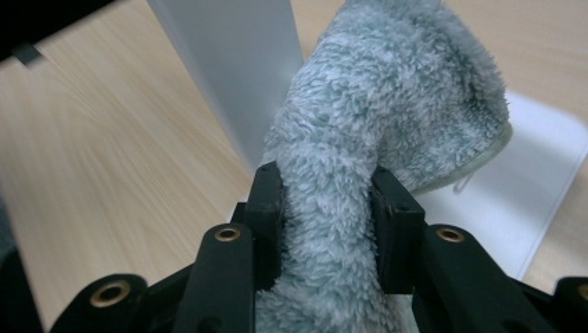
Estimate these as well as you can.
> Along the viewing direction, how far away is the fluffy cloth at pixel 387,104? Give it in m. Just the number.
0.092
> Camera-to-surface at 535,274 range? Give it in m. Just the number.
0.135
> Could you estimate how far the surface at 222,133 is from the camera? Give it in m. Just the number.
0.216
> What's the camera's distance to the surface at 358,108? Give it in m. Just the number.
0.089
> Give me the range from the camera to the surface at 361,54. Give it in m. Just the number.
0.093
